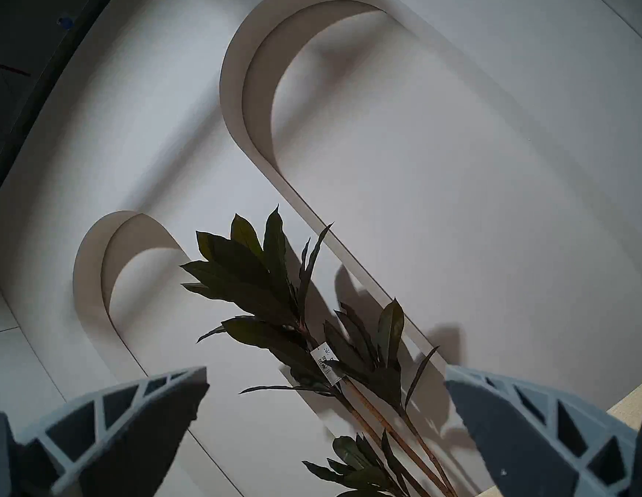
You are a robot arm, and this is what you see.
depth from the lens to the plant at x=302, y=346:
3.9 ft
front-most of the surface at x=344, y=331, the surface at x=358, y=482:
The surface at x=358, y=482
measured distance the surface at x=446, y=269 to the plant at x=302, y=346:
2.1 ft
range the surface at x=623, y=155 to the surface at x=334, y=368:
3.8 ft
